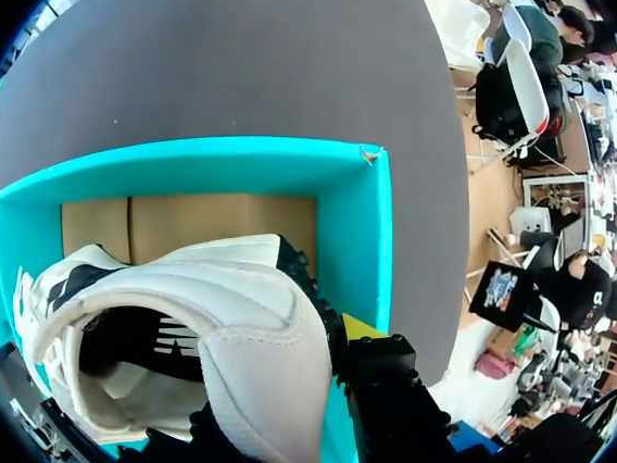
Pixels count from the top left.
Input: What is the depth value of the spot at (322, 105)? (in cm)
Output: 23.6 cm from the camera.
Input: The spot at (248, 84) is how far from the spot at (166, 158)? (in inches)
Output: Best guess: 7.4 in.
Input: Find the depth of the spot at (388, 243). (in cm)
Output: Its depth is about 10.6 cm.
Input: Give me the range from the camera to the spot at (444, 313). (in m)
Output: Looks like 0.288 m.
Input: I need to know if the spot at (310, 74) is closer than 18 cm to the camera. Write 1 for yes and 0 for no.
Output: 0
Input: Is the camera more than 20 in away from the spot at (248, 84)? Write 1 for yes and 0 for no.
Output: 0
